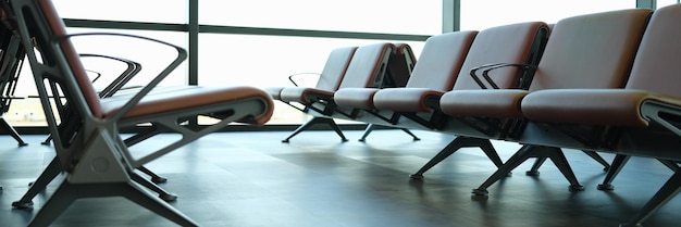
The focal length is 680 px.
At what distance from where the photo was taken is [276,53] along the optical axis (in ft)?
22.8

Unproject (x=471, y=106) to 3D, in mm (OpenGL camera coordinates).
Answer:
(501, 25, -2600)

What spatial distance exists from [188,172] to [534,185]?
167 cm

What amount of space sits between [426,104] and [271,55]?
4127 mm

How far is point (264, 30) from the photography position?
22.2ft

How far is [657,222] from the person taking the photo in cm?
221

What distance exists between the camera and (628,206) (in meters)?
2.54

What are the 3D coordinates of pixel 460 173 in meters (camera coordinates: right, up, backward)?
(0.62, -0.31, -3.52)

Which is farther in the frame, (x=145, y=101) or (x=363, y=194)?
(x=363, y=194)

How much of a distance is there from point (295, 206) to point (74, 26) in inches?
176

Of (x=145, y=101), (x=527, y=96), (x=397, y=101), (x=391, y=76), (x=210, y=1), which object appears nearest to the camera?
(x=145, y=101)

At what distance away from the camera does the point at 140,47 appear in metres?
6.43

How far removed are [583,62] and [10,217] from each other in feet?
7.34

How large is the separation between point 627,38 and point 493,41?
86cm

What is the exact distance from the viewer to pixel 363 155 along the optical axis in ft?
14.5

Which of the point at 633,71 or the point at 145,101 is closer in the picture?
the point at 145,101

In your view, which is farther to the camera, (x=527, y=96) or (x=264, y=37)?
(x=264, y=37)

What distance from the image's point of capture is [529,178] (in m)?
3.34

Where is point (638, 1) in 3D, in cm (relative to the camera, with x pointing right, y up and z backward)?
(339, 128, -775)

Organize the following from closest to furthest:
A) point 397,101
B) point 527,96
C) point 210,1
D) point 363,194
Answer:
point 527,96 < point 363,194 < point 397,101 < point 210,1

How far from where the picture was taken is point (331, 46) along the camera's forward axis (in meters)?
7.17

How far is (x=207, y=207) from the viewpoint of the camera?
7.80 ft

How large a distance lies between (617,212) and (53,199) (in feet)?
6.05
